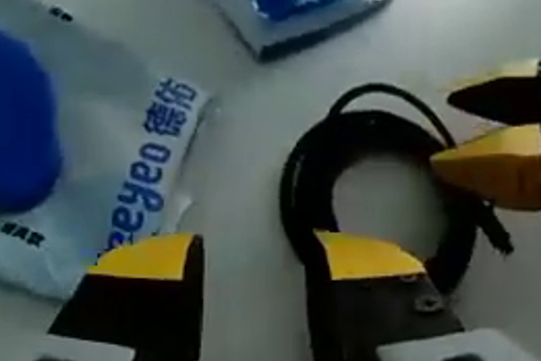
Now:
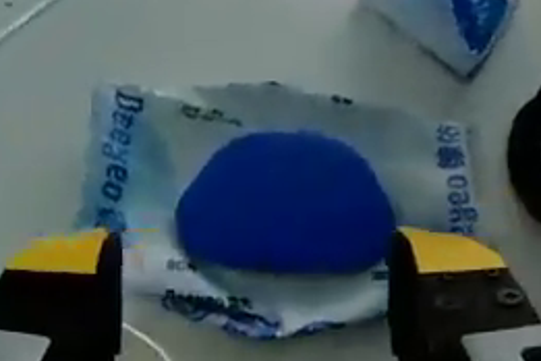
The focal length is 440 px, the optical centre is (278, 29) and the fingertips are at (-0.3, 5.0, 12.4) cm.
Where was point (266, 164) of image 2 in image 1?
out of view
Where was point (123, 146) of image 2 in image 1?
out of view
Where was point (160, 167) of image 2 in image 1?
out of view
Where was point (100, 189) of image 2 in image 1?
out of view
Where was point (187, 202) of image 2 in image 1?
out of view
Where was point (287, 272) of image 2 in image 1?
out of view
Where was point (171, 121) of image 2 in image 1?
out of view
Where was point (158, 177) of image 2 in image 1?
out of view
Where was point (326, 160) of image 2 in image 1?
[8, 67]
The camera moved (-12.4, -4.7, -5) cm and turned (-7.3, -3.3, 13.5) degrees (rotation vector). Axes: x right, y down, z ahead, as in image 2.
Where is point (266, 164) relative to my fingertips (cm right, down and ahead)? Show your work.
Match in image 1: out of view, so can't triangulate
Depth: about 21.2 cm
Right of the camera: about -0.6 cm
Down from the camera: about 6.8 cm
From the fingertips = (right, down, depth) - fingertips = (-0.6, 6.8, 21.2) - (-0.3, 5.0, 12.4) = (-0.3, 1.8, 8.8) cm
Between the fingers? no
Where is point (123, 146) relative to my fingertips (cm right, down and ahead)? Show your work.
Match in image 1: out of view, so can't triangulate
Depth: about 20.4 cm
Right of the camera: about -7.7 cm
Down from the camera: about 5.8 cm
From the fingertips = (right, down, depth) - fingertips = (-7.7, 5.8, 20.4) - (-0.3, 5.0, 12.4) = (-7.4, 0.8, 8.0) cm
Between the fingers? no
